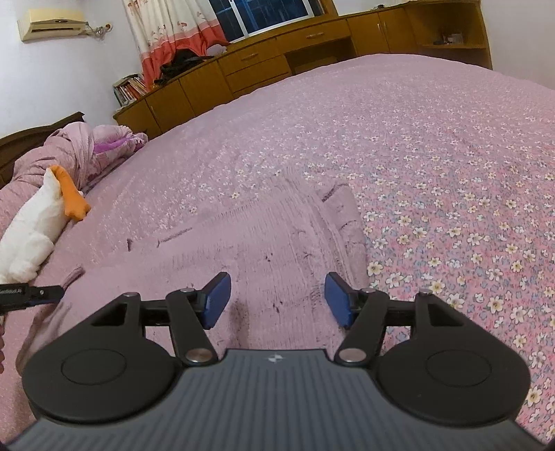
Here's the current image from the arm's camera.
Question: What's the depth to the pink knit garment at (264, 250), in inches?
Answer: 9.0

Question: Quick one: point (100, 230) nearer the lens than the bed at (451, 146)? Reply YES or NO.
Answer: NO

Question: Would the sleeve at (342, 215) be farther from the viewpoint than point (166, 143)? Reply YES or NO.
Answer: NO

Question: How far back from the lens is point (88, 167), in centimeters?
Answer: 108.1

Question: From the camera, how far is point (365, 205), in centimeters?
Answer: 24.2

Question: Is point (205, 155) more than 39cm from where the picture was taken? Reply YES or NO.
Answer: YES

